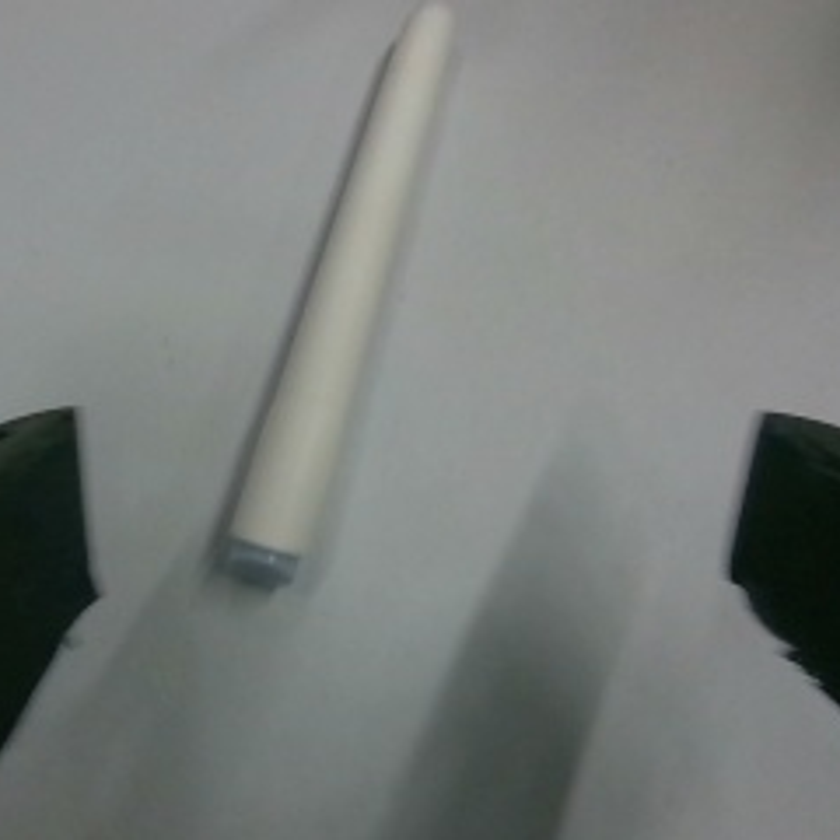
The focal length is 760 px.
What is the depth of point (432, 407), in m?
0.14
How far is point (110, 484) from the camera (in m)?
0.12
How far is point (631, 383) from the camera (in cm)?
14.5
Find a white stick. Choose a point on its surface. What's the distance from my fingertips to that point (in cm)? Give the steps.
Where the fingertips would meet: at (403, 471), depth: about 11.4 cm
White stick: at (306, 421), depth: about 12.1 cm
Forward = object depth - fingertip depth = 12.1 - 11.4 = 0.7 cm
Right of the fingertips: about -1.5 cm
Down from the fingertips: about -0.7 cm
Total distance = sqrt(forward^2 + right^2 + down^2) = sqrt(0.7^2 + (-1.5)^2 + (-0.7)^2) = 1.8 cm
